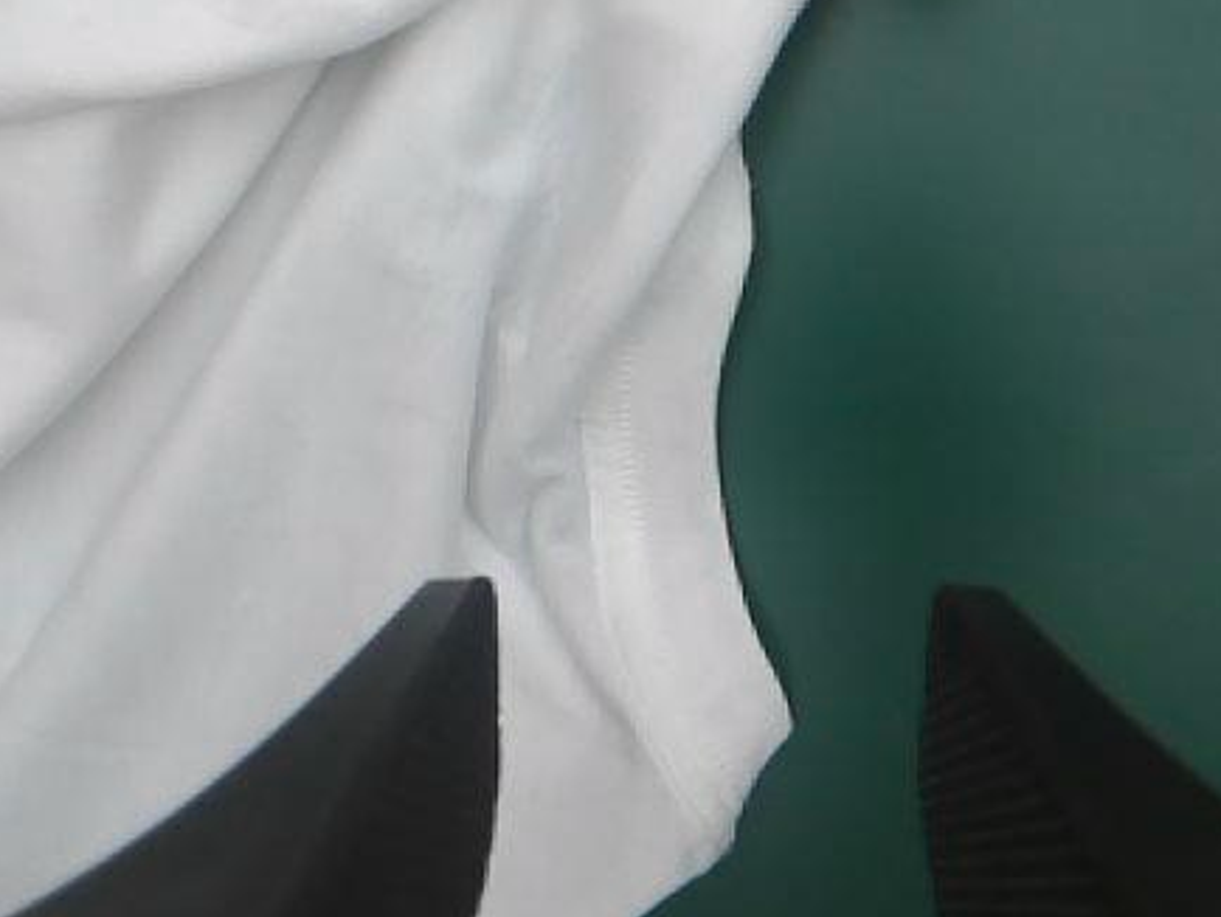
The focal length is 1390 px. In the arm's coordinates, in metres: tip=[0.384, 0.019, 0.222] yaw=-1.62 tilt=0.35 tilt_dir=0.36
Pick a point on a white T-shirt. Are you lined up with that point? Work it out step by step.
White T-shirt: pixel (268, 271)
Going straight down, the gripper lands at: (806, 459)
Gap right in the image ≈ -0.101 m
Gap up in the image ≈ 0.033 m
Image right, in the arm's axes = (cos(yaw), sin(yaw)) = (cos(-1.62), sin(-1.62)) = (-0.049, -0.999)
Image up, in the arm's axes = (-sin(yaw), cos(yaw)) = (0.999, -0.049)
Move = gap right × image right + gap up × image up = -0.101 × (-0.049, -0.999) + 0.033 × (0.999, -0.049) = (0.038, 0.099) m
Target = tip + move = (0.384, 0.019) + (0.038, 0.099) = (0.422, 0.118) m
Length of the move = √(0.038² + 0.099²) = 0.106 m
Lined up (within 0.02 m)? 0.106 ≥ 0.02, so no
